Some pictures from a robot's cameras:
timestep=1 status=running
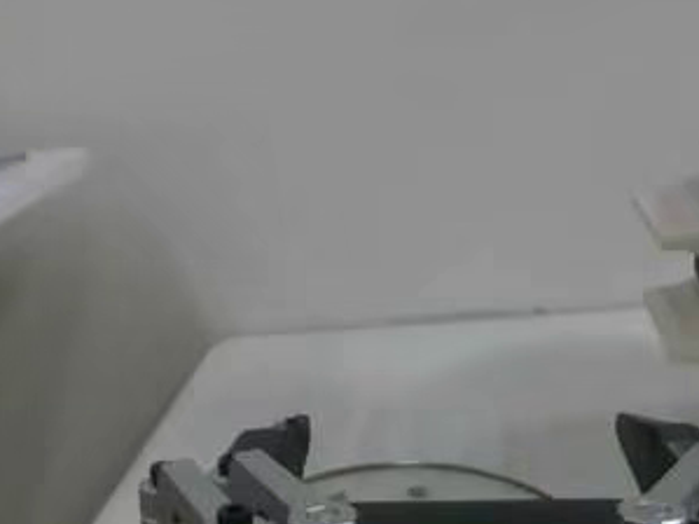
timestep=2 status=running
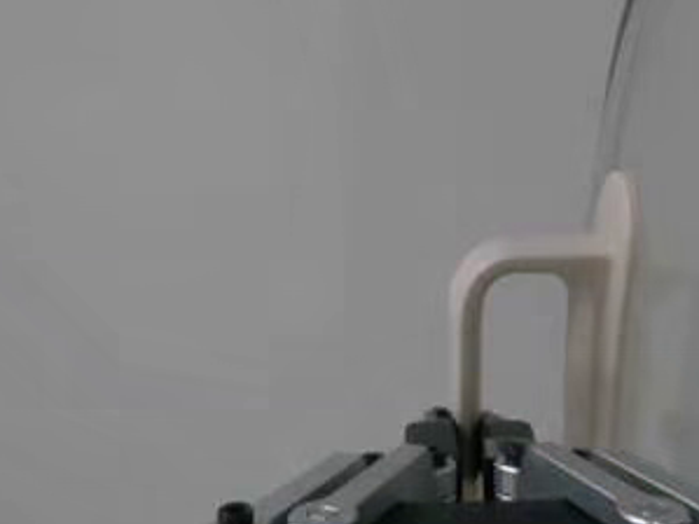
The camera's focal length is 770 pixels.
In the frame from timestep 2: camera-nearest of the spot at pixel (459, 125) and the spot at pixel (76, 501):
spot at pixel (459, 125)
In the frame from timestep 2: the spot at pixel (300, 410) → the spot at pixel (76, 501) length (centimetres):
21.7
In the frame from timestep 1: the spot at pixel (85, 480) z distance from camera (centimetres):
87.4
